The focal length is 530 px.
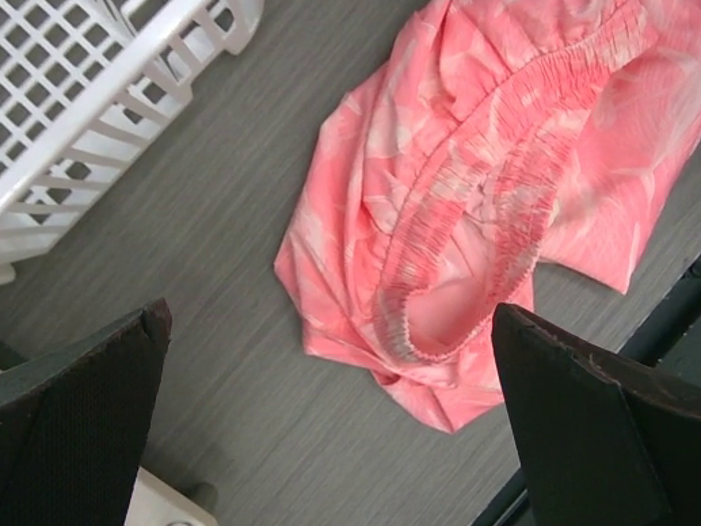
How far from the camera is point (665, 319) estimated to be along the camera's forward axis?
44.3 centimetres

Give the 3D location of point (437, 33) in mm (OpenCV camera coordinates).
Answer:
(65, -171, 390)

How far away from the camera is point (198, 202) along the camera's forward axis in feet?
1.389

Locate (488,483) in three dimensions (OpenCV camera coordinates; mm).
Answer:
(111, 177, 433)

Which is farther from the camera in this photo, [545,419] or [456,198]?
[456,198]

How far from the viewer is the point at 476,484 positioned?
0.433m

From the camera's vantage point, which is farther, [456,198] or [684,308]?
[684,308]

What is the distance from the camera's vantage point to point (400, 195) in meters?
0.380

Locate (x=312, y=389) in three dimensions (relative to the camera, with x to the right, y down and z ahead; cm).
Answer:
(-3.0, 10.1, 42.8)

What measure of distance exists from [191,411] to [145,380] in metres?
0.318

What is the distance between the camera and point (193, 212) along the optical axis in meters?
0.423

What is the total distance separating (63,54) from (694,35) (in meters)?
0.485

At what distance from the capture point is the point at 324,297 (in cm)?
39.9

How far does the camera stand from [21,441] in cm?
7.9

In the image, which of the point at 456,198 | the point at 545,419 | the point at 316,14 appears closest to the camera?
the point at 545,419

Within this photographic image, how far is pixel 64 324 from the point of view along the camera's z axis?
16.67 inches

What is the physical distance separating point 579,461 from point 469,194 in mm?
288

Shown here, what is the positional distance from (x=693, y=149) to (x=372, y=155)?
25.1 centimetres

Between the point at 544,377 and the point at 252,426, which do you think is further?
the point at 252,426

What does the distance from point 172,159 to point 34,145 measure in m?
0.165

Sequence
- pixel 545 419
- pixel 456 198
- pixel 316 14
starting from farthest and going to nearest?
pixel 316 14
pixel 456 198
pixel 545 419

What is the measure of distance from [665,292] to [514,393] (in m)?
0.368

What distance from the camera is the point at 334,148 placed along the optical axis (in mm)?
400
